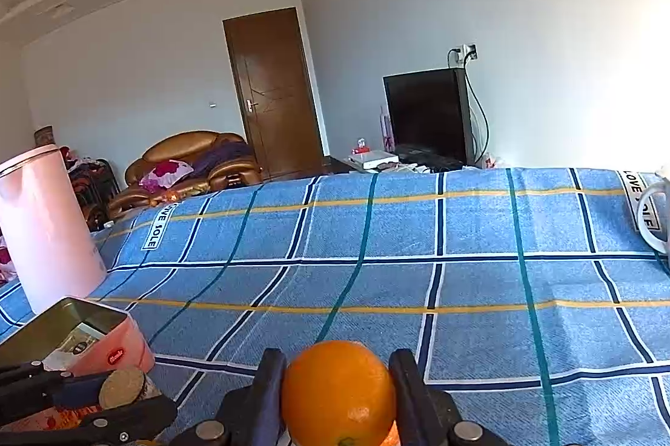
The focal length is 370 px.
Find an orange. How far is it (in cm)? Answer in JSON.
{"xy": [338, 405], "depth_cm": 9.2}
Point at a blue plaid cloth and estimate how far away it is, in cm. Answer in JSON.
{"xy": [523, 287], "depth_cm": 27.6}
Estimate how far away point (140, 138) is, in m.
3.70
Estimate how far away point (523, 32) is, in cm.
108.1
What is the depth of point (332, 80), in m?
3.52
